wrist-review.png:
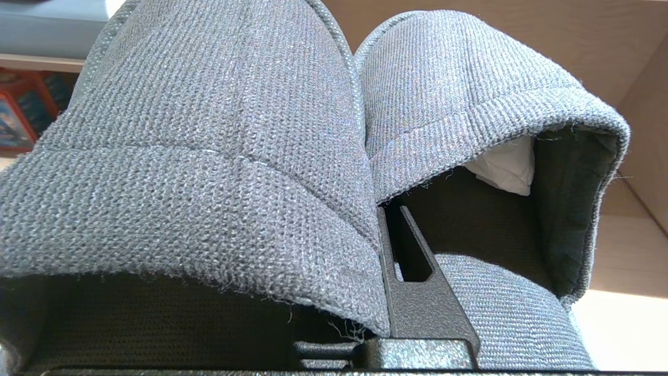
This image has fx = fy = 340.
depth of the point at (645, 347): 71.8 cm.
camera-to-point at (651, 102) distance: 102.7 cm.
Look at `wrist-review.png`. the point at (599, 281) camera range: 82.6 cm.
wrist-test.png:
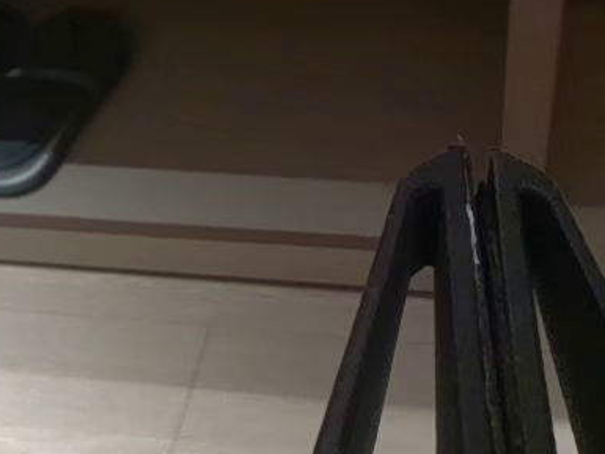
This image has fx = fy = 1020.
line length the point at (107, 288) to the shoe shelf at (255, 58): 30.5 cm.
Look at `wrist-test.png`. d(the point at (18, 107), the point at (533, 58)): 54.1 cm.
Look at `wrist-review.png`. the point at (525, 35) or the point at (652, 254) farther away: The point at (525, 35).
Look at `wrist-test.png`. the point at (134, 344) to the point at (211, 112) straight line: 26.2 cm.
